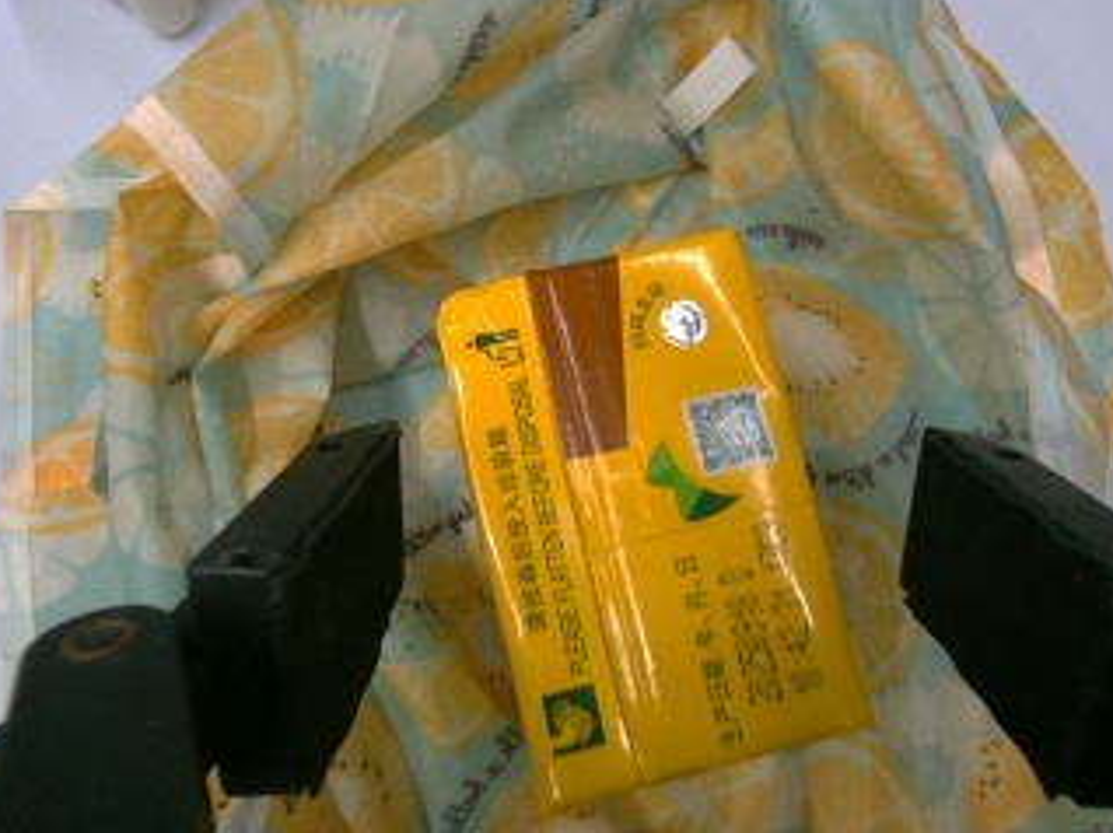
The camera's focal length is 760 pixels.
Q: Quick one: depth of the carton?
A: Estimated at 9.1 cm.
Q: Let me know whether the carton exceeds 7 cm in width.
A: No.
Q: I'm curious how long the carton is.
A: around 6.2 cm
